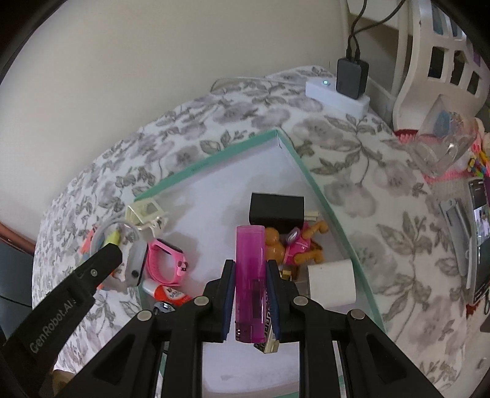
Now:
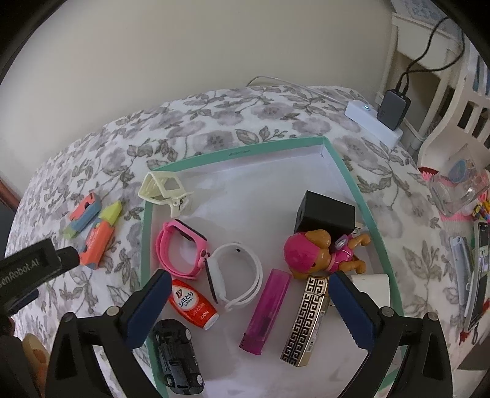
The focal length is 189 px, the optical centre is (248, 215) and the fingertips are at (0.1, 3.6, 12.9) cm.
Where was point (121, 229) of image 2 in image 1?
[122, 252]
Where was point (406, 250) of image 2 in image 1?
[381, 227]
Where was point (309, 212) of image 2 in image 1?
[254, 213]
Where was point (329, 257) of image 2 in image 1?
[283, 251]
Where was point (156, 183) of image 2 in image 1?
[134, 213]
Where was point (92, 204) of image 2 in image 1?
[96, 236]
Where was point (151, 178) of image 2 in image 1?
[130, 209]
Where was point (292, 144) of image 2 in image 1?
[247, 145]
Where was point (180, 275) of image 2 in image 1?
[168, 284]
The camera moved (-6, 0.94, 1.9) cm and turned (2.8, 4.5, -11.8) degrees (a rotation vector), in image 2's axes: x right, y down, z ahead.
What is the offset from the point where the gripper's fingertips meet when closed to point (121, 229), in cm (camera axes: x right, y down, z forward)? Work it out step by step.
Same point in image 1: (122, 252)
Lens distortion: too large to triangulate
Depth ≈ 21.5 cm
Right of the camera ≈ -17.3 cm
Down from the camera ≈ 1.8 cm
From the fingertips = (right, down, depth) - fingertips = (-17.3, 1.8, 21.5) - (0.1, 3.6, 12.9) = (-17.4, -1.8, 8.6) cm
Would closing now pinch that exact spot? no
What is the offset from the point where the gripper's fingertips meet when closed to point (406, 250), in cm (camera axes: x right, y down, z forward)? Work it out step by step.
Same point in image 1: (381, 227)
Lens distortion: too large to triangulate
Depth ≈ 16.7 cm
Right of the camera ≈ 19.2 cm
Down from the camera ≈ 4.2 cm
From the fingertips = (right, down, depth) - fingertips = (19.2, 4.2, 16.7) - (0.1, 3.6, 12.9) = (19.1, 0.6, 3.8) cm
Would closing now pinch that exact spot? no
